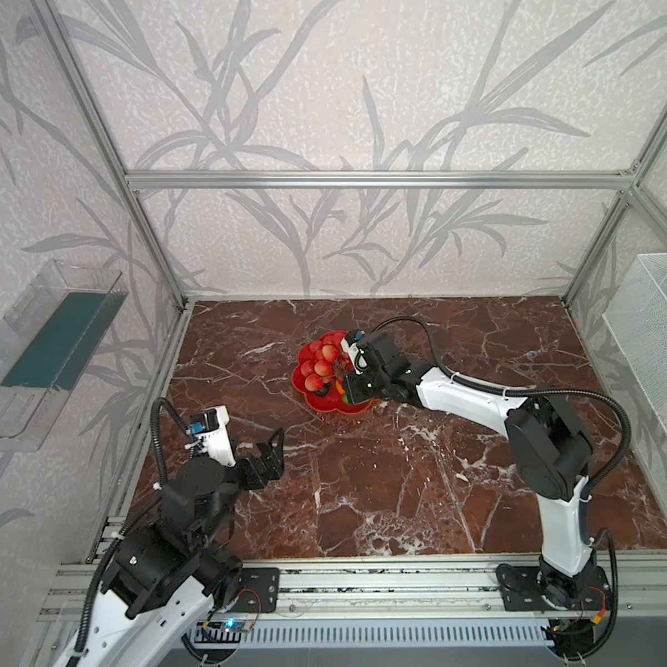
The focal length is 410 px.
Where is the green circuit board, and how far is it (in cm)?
(230, 625), 72.0 cm
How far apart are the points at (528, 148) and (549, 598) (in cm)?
91.9
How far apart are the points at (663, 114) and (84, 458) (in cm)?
141.4
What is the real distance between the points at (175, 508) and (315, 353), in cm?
52.5
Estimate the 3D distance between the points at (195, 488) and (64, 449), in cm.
49.0
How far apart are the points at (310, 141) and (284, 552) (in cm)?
86.9
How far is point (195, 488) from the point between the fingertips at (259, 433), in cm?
22.4
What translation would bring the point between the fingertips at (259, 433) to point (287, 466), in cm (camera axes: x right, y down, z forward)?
1.6, 12.0, 19.6
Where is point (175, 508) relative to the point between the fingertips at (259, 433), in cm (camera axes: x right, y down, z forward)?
-4.9, 3.6, -22.3
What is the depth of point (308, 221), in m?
1.079
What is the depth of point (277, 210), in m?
1.048
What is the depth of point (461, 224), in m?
1.095
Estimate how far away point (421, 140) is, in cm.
92.3
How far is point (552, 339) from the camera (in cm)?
114.8
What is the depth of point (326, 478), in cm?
89.3
